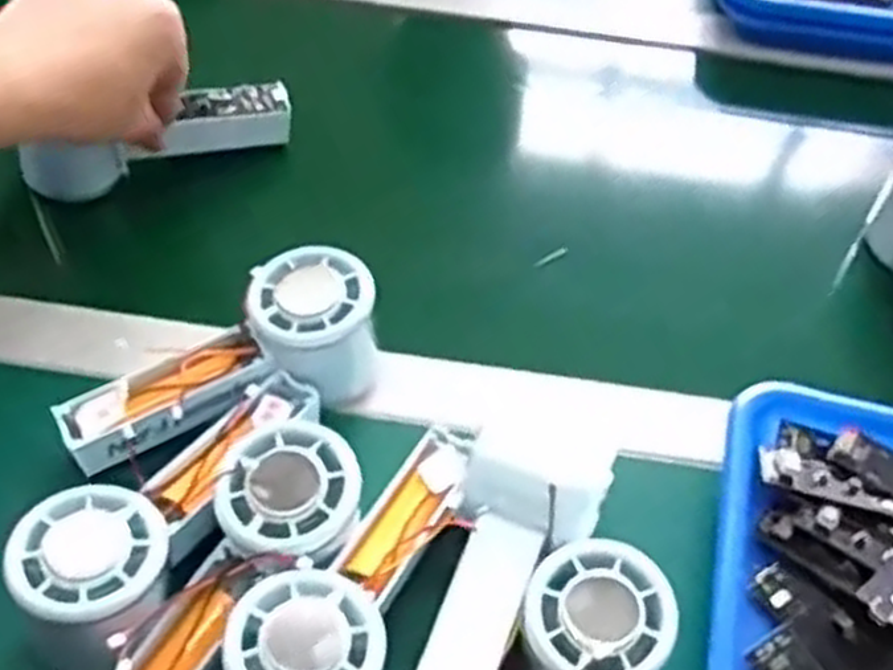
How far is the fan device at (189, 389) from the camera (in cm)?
47.8
